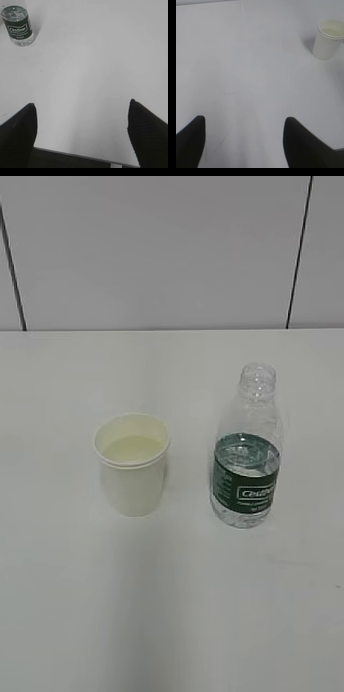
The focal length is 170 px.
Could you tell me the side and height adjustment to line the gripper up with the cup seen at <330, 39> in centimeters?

19.9 to the right, then 1.3 up

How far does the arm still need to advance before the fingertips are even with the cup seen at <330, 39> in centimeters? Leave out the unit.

30.7

